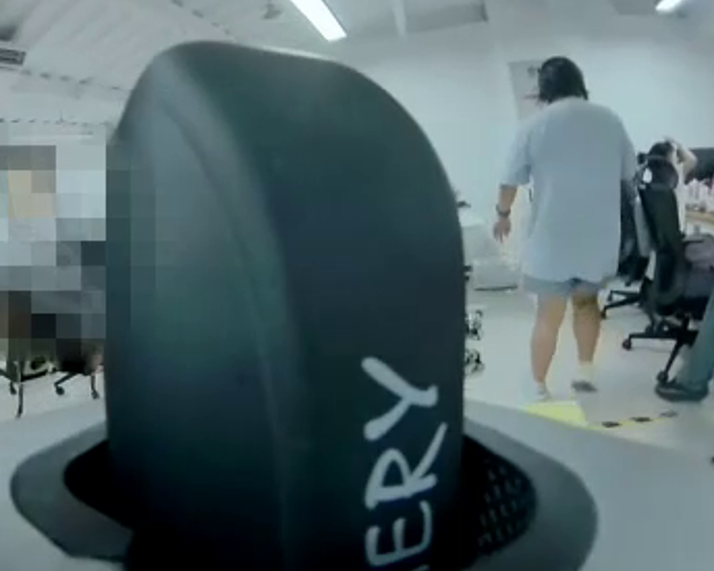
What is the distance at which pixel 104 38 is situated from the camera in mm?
1726

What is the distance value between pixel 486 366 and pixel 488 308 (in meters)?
0.911

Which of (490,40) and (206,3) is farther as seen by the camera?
(490,40)

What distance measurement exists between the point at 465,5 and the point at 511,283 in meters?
2.882

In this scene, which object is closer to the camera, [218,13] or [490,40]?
[218,13]

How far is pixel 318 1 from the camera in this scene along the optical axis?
1653mm

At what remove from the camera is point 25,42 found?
124.0cm

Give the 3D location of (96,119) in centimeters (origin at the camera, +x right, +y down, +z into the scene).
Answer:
(-362.3, -231.7, 305.4)

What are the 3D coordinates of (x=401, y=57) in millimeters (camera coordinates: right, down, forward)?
(566, -2367, 2825)

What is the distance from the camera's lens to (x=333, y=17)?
1920mm

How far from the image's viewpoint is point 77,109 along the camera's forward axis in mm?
2589

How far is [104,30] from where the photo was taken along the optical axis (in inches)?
63.68

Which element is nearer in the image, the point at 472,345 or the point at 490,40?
the point at 472,345

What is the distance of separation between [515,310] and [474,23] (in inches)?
110.98

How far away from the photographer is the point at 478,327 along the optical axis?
2.294 meters

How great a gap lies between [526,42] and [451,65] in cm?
78.3

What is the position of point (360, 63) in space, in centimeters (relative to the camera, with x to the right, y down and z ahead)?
(12.3, -240.0, 293.5)

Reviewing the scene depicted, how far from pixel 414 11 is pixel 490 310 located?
9.903 feet

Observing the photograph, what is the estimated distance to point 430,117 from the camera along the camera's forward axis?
9.778 feet

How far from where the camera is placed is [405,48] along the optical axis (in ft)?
9.149

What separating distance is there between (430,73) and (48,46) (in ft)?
12.499
